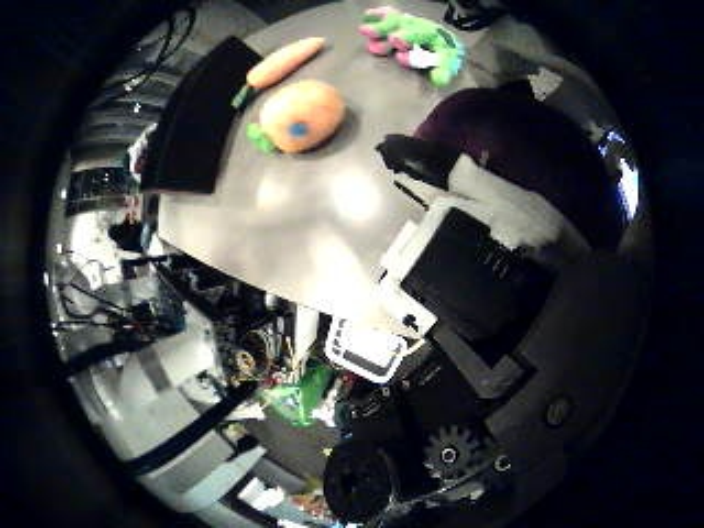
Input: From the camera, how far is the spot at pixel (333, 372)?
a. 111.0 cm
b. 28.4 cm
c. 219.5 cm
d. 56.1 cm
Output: a
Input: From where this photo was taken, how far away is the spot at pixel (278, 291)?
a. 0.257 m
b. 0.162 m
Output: a
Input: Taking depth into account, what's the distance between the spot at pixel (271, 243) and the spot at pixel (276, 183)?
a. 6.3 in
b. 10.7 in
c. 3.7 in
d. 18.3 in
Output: c
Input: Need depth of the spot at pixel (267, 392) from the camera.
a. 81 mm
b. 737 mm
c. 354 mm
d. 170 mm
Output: b
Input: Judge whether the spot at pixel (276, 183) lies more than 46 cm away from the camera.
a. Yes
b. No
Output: b
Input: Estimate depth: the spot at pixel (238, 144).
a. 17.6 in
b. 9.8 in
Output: b
